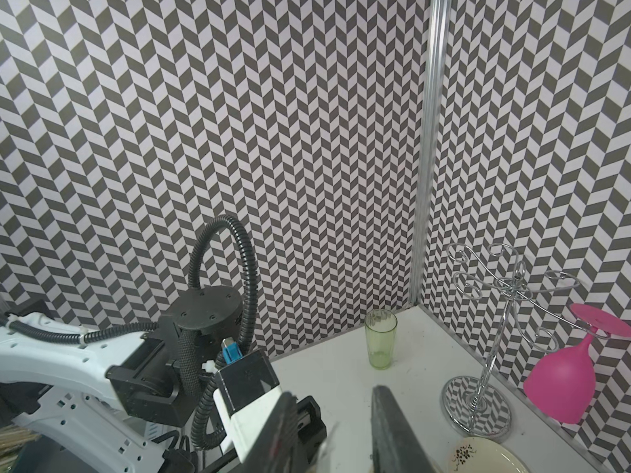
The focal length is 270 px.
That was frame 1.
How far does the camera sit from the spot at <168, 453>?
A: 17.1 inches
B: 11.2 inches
A
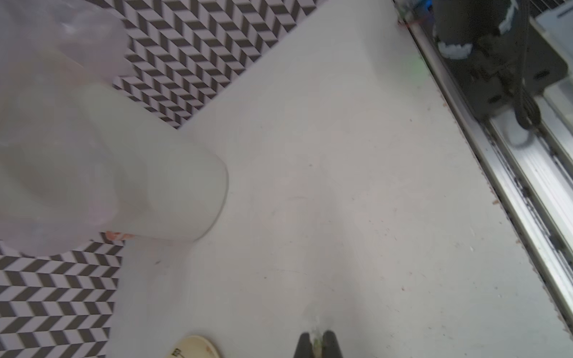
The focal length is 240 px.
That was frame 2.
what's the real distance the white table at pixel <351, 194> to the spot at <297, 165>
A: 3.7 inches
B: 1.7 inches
A
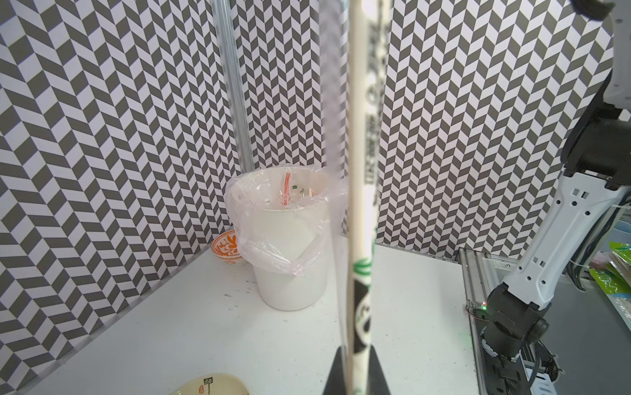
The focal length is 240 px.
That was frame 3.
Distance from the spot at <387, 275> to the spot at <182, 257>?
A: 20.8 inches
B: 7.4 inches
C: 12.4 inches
A
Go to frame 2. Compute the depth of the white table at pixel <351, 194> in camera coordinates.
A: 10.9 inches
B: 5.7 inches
A
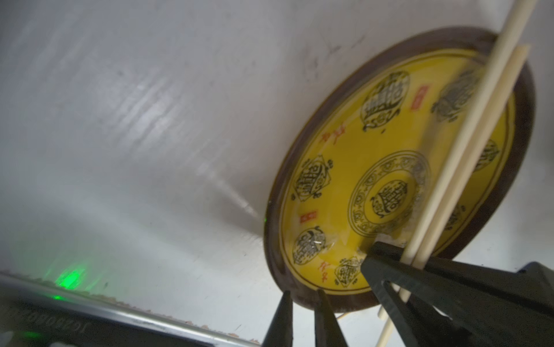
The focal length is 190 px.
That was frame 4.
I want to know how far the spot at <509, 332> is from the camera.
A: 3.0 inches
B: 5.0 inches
A
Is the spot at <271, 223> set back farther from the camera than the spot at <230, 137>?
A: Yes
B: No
A
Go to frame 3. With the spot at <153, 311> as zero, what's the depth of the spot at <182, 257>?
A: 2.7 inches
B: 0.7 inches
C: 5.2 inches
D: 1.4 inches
C
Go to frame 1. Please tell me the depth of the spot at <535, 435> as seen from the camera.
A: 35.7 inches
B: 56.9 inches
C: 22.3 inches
C
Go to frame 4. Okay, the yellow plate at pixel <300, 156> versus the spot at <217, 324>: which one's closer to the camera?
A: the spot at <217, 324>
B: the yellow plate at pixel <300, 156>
B
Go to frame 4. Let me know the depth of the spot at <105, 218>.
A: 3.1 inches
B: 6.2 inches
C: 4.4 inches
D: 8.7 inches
A
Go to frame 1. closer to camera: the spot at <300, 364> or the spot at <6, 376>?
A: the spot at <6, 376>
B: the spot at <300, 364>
A
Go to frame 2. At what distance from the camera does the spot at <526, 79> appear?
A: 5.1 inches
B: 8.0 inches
B
